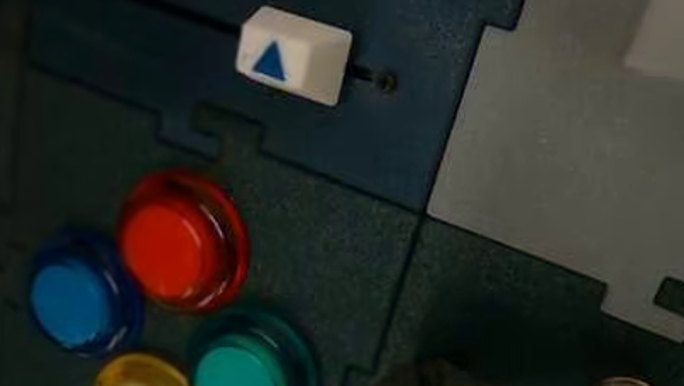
Prompt: Quick one: the spot at (154, 95) nearer the lens than the spot at (464, 385)? (yes/no)
Response: No.

Prompt: Quick one: the spot at (99, 56) nearer the lens than the spot at (447, 121)? (yes/no)
Response: No.

Prompt: Quick one: the spot at (151, 314) nearer the lens than the spot at (600, 146)? (yes/no)
Response: No.

Prompt: Estimate the true distance between the spot at (456, 139) and the spot at (99, 56). I need it in m. Reply in plain English.
Response: Roughly 0.082 m.

Prompt: So how far away from us is the spot at (456, 139) in this picture in m? Reply in plain English.
Response: The camera is 0.136 m from the spot at (456, 139).

Prompt: Measure the spot at (600, 146) to the spot at (447, 121), straight line. I need it in m. Reply in plain English.
Response: 0.028 m

Prompt: Distance of the spot at (151, 314) relative to the spot at (154, 95) in m? Reply in plain English.
Response: Just about 0.051 m.

